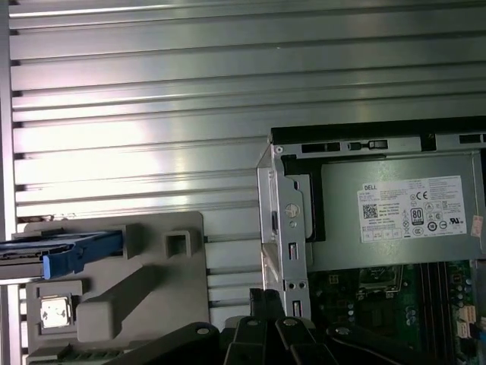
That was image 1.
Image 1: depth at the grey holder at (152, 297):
14.2 in
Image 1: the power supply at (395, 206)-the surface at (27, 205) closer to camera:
the power supply at (395, 206)
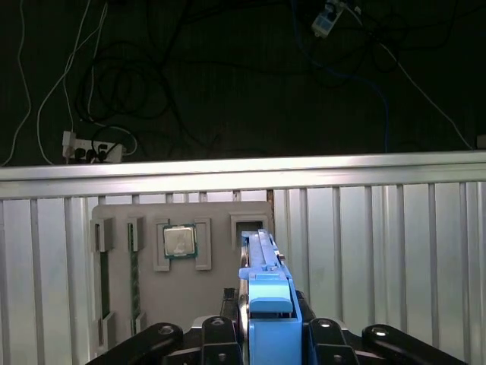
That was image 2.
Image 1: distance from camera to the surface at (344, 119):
15.0 in
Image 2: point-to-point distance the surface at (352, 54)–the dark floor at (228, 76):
20.0 in
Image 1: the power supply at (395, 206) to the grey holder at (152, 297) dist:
11.4 in
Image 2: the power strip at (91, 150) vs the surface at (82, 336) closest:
the surface at (82, 336)
